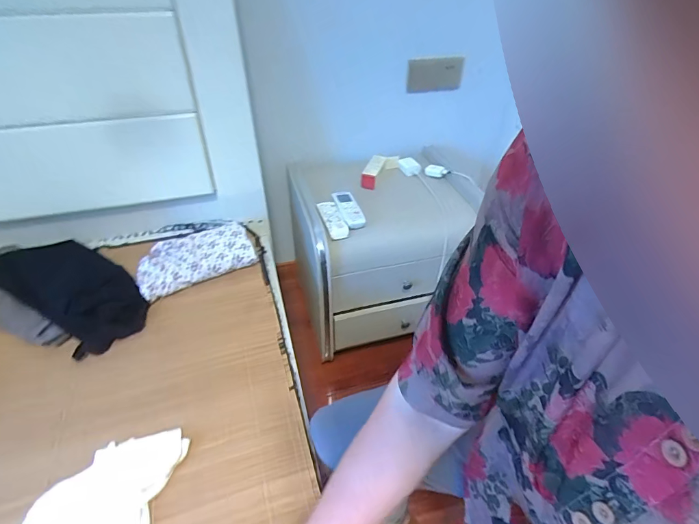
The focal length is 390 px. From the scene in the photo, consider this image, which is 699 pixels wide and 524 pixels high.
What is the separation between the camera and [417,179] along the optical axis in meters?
1.15

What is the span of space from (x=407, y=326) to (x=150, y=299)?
0.66 metres

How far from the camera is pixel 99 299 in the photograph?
0.78 m

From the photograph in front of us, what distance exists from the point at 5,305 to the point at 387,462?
0.84 meters

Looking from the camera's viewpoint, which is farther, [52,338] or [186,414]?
[52,338]

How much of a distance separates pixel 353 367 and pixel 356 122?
1.00 meters

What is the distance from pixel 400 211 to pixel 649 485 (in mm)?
859

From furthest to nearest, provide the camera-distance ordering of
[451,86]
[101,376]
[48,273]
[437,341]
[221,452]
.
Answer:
[451,86]
[48,273]
[101,376]
[221,452]
[437,341]

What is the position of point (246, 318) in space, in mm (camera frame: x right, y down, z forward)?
(-208, 114, 787)

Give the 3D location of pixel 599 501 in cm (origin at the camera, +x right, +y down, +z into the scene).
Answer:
(15.4, 14.8, 24.0)

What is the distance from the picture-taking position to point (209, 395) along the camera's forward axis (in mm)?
659

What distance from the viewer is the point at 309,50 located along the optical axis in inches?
42.44

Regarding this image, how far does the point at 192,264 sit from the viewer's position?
85.2 centimetres

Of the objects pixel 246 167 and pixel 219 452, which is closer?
pixel 219 452

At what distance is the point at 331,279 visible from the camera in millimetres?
959

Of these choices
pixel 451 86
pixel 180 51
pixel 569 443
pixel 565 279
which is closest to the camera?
pixel 565 279

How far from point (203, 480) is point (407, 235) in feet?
2.26

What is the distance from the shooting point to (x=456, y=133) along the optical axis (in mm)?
1554

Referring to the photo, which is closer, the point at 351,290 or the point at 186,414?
the point at 186,414

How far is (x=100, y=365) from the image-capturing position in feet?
2.31

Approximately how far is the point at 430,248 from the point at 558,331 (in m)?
0.77

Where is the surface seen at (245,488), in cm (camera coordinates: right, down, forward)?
(-14.5, 31.5, 54.1)

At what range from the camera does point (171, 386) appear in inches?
26.36
